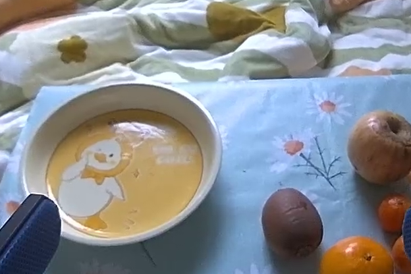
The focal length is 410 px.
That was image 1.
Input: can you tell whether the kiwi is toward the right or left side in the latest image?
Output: right
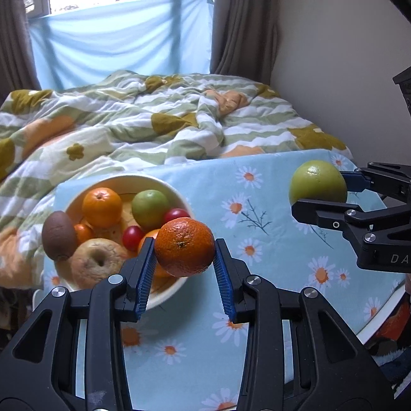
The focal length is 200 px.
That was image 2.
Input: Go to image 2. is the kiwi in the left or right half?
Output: left
